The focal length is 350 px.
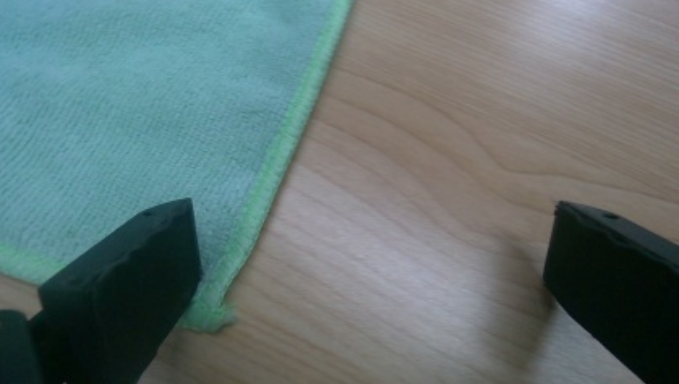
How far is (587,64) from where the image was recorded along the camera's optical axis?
0.438 feet

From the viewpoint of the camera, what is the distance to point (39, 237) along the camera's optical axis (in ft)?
0.327

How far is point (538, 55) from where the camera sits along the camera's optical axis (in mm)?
135

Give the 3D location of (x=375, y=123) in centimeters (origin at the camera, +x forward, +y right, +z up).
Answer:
(11.9, 1.2, 2.3)

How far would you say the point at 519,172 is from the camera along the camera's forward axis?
0.113 meters

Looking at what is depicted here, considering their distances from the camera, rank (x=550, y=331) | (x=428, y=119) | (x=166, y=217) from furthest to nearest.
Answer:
1. (x=428, y=119)
2. (x=550, y=331)
3. (x=166, y=217)

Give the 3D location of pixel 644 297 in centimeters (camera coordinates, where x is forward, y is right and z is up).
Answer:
(6.3, 5.5, -1.9)

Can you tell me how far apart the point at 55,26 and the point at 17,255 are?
91mm

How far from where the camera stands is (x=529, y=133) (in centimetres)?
11.9

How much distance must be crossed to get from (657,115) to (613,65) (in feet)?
0.081

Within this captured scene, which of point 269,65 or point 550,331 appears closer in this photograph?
point 550,331

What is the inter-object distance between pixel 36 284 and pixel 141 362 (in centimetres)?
4.9

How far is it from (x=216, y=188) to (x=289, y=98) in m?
0.041

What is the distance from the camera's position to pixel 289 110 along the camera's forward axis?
0.395ft

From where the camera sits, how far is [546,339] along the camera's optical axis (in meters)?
0.093

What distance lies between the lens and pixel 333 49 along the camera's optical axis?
13.3 centimetres

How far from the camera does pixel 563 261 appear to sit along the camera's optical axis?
3.14 inches

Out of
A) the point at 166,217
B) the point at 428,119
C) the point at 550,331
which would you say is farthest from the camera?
the point at 428,119

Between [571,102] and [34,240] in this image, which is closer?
[34,240]

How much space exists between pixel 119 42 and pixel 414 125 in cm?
11.4

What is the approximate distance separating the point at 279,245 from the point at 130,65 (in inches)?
3.51

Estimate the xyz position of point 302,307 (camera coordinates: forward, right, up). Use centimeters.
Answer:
(9.4, -1.0, -3.1)
